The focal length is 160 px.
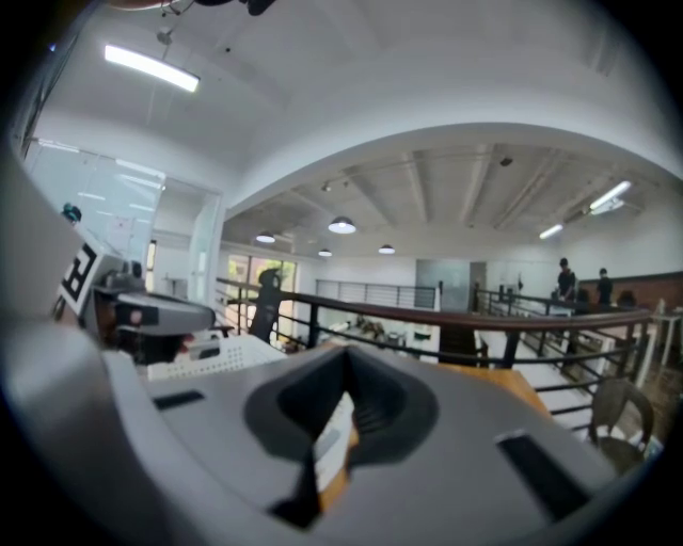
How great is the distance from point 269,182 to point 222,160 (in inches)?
58.72

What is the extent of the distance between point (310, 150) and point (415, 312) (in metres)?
1.614

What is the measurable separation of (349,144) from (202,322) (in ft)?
4.574

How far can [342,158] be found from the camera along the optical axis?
1166mm

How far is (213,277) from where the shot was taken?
2065mm

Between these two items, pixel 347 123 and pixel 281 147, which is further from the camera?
pixel 281 147

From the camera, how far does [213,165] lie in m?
1.871

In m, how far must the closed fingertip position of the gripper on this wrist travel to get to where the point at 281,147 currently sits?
2.329

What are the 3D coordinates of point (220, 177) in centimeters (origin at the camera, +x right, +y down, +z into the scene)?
(-203.0, -149.1, 200.0)

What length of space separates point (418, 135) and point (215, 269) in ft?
9.642

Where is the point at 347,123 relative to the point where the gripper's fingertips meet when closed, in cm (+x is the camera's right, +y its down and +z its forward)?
(2.1, -132.6, 100.3)

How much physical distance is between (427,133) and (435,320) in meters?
1.162

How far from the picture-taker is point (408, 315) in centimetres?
82.1

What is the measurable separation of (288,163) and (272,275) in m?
1.194

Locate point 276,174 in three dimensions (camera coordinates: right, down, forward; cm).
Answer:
(-75.7, -104.9, 153.9)

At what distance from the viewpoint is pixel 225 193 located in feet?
6.978

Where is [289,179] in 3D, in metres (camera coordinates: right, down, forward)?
(-0.583, -0.937, 1.497)

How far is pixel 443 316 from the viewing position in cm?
73.8

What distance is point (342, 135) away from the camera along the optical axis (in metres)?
1.118

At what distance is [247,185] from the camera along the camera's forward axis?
196.9cm

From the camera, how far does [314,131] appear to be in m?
1.334
